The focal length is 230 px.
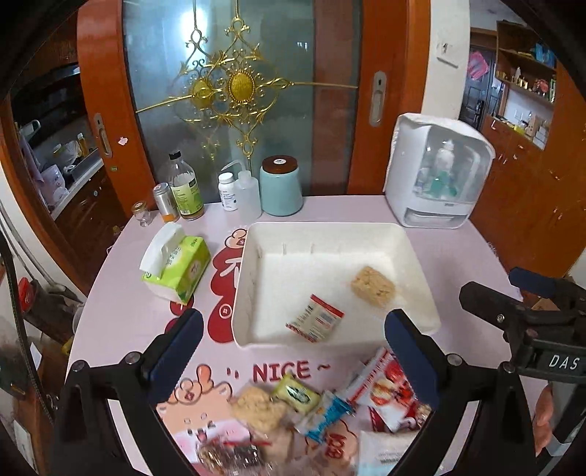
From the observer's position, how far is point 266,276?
45.6 centimetres

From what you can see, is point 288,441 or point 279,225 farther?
point 279,225

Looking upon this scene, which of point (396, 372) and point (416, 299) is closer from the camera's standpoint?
point (396, 372)

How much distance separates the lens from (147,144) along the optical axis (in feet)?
1.632

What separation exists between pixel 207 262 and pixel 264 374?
267 mm

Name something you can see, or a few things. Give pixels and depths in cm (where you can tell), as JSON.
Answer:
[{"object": "kitchen counter", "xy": [76, 185]}, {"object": "table", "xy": [121, 311], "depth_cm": 38.2}]

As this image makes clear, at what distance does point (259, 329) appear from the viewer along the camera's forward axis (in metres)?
0.373

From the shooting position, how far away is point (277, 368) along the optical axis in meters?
0.329

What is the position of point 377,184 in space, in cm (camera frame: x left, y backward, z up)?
(-27.1, -65.9, 20.2)

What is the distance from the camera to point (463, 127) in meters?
0.365

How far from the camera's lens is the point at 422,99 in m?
0.438

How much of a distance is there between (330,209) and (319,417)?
1.649 ft

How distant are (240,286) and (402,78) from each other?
62.4 centimetres

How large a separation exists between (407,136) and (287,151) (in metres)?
0.326

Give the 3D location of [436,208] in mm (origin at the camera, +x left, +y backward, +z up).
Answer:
(-366, -478, 101)

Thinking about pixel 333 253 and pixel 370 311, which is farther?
pixel 333 253

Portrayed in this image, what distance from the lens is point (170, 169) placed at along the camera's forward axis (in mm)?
483

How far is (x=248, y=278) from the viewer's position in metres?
0.400
